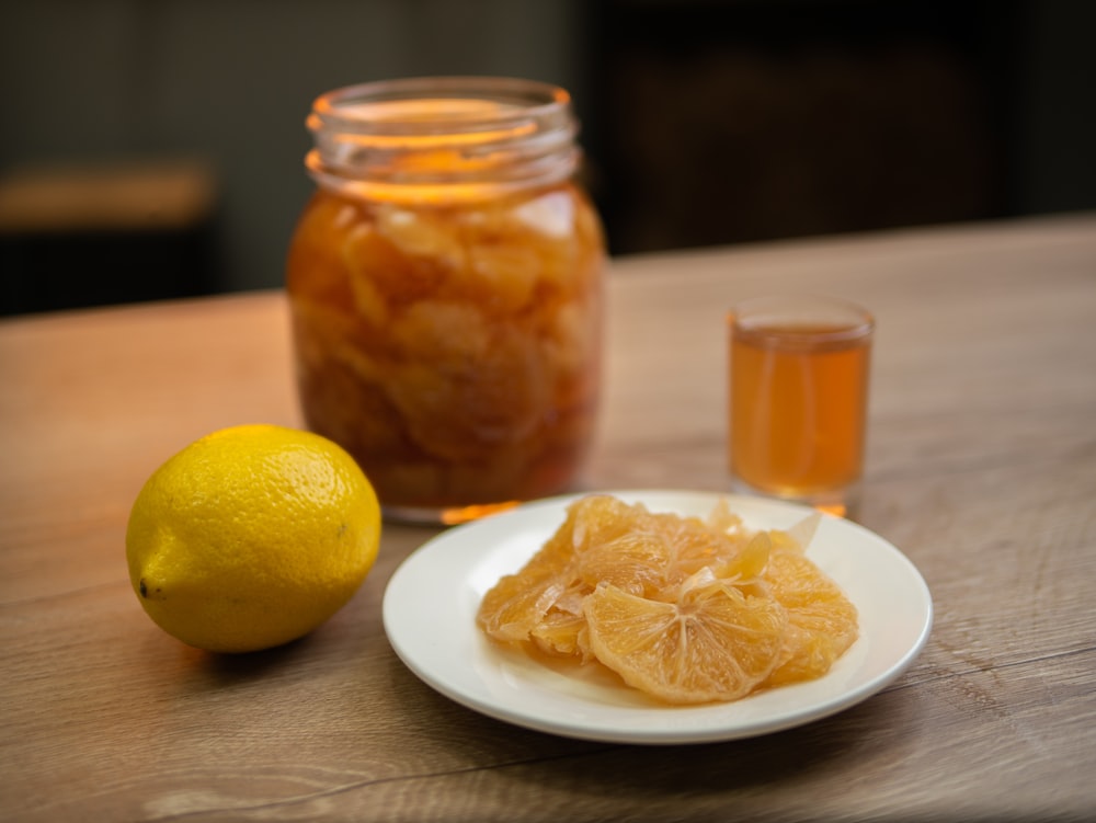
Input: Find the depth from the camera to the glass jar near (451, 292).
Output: 62.9 centimeters
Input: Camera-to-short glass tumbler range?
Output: 65.0 centimeters
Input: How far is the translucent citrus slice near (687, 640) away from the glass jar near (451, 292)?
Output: 16.5 centimeters
